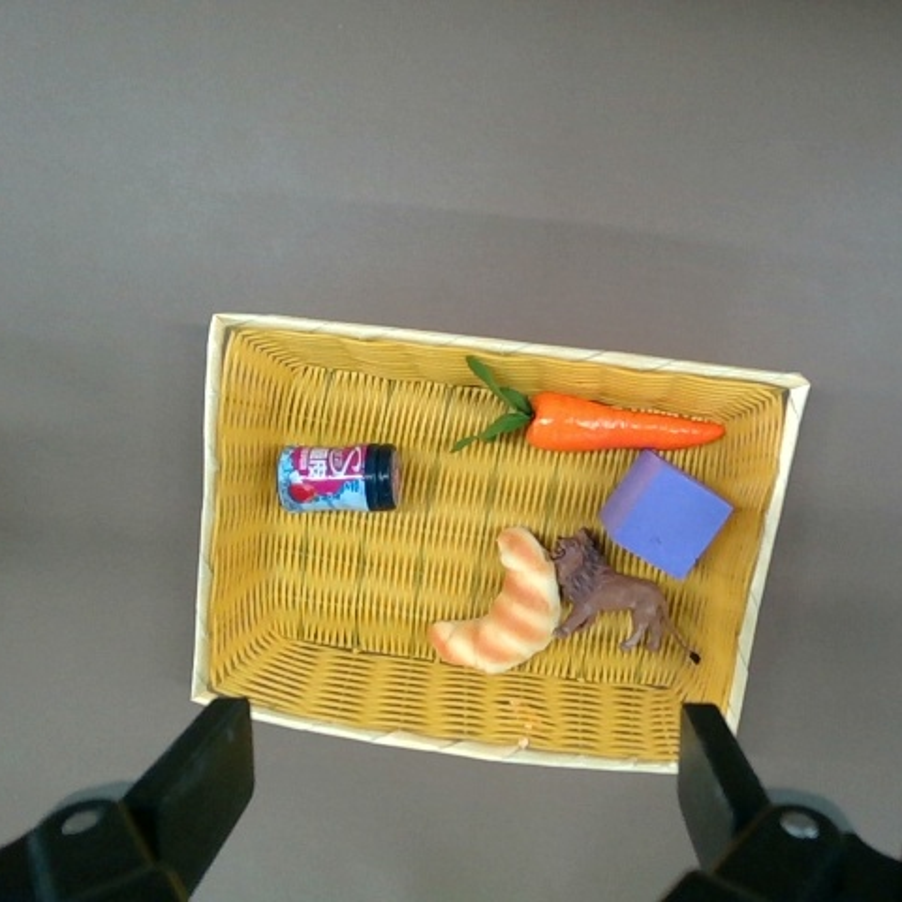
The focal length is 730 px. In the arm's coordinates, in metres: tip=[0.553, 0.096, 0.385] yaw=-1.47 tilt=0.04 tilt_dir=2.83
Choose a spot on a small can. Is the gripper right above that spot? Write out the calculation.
Small can: pixel (356, 478)
Going straight down, the gripper lands at: (510, 456)
Offset right in the picture ≈ -0.103 m
Offset up in the picture ≈ -0.006 m
Picture right, in the arm's axes = (cos(yaw), sin(yaw)) = (cos(-1.47), sin(-1.47)) = (0.101, -0.995)
Picture up, in the arm's axes = (-sin(yaw), cos(yaw)) = (0.995, 0.101)
Move = offset right × picture right + offset up × picture up = -0.103 × (0.101, -0.995) + (-0.006) × (0.995, 0.101) = (-0.016, 0.102) m
New position = tip + move = (0.553, 0.096) + (-0.016, 0.102) = (0.537, 0.198) m
Length of the move = √((-0.016)² + 0.102²) = 0.103 m
Lined up (within 0.02 m)? 0.103 ≥ 0.02, so no
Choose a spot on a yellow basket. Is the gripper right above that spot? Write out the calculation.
Yellow basket: pixel (318, 606)
Going straight down, the gripper lands at: (510, 456)
Offset right in the picture ≈ -0.149 m
Offset up in the picture ≈ -0.115 m
Picture right, in the arm's axes = (cos(yaw), sin(yaw)) = (cos(-1.47), sin(-1.47)) = (0.101, -0.995)
Picture up, in the arm's axes = (-sin(yaw), cos(yaw)) = (0.995, 0.101)
Move = offset right × picture right + offset up × picture up = -0.149 × (0.101, -0.995) + (-0.115) × (0.995, 0.101) = (-0.129, 0.137) m
New position = tip + move = (0.553, 0.096) + (-0.129, 0.137) = (0.424, 0.233) m
Length of the move = √((-0.129)² + 0.137²) = 0.188 m
Lined up (within 0.02 m)? 0.188 ≥ 0.02, so no
